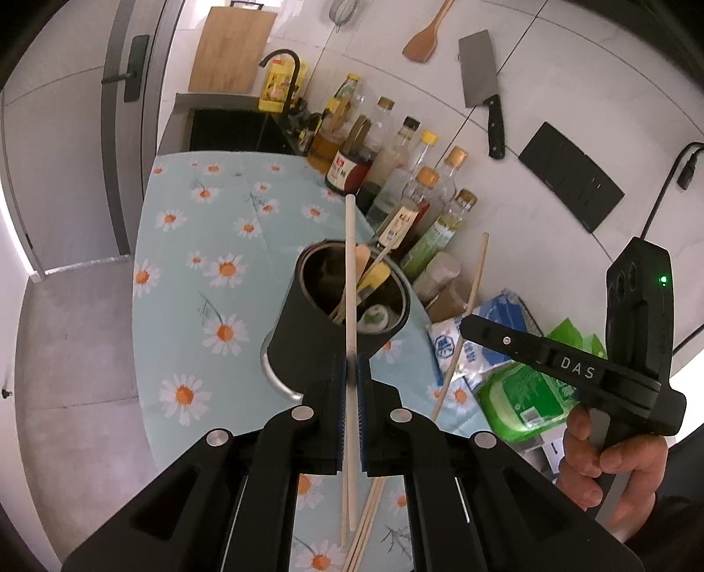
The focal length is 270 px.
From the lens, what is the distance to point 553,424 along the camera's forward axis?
0.322 metres

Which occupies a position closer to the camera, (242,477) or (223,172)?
(242,477)

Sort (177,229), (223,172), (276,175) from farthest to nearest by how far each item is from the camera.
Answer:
1. (276,175)
2. (223,172)
3. (177,229)

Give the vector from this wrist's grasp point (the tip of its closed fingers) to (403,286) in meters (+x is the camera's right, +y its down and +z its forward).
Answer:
(0.047, -0.042, 0.125)

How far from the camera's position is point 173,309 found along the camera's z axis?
30.3cm

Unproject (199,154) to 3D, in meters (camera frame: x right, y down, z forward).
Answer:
(-0.377, -0.341, 0.522)

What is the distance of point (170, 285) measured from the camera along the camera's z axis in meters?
0.319

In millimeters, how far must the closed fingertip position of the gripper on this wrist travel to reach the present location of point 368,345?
83

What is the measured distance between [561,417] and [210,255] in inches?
24.40

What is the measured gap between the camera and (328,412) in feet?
0.270

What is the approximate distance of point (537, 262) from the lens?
364mm

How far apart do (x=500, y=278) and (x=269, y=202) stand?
18.22 inches

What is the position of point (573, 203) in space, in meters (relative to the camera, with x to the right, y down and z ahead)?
(0.329, -0.136, 0.289)

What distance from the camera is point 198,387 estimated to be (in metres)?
0.263

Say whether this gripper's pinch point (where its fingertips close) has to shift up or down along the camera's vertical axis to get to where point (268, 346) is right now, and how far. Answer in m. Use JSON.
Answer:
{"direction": "down", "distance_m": 0.026}

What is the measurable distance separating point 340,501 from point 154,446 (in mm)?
217

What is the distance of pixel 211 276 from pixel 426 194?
37.2 cm

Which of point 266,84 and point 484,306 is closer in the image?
point 484,306

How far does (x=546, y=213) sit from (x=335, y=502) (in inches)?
19.59

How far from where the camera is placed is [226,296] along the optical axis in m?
0.350

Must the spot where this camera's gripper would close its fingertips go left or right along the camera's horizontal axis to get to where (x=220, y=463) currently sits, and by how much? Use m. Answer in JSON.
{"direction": "left", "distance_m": 0.035}

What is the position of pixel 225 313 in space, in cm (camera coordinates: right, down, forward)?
(-17.1, 2.5, 33.6)

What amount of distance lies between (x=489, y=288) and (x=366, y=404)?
436 mm

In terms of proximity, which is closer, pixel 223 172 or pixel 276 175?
pixel 223 172

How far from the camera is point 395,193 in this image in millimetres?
518

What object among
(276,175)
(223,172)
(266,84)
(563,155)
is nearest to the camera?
(563,155)

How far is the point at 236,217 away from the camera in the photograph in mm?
449
